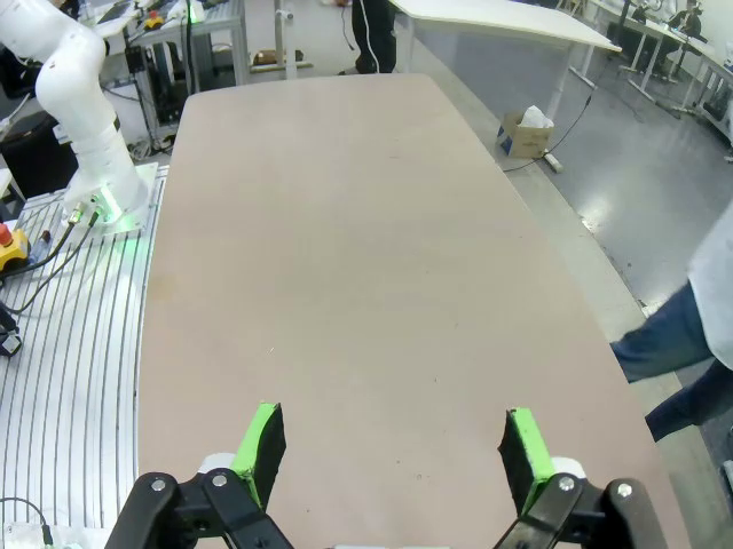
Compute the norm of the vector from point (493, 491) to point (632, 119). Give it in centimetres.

382.0 centimetres

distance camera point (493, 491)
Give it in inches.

14.9 inches

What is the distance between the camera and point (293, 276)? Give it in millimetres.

539 millimetres

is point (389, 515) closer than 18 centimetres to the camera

no

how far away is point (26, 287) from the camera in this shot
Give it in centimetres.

66.0 centimetres

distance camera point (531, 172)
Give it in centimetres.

222.3 centimetres

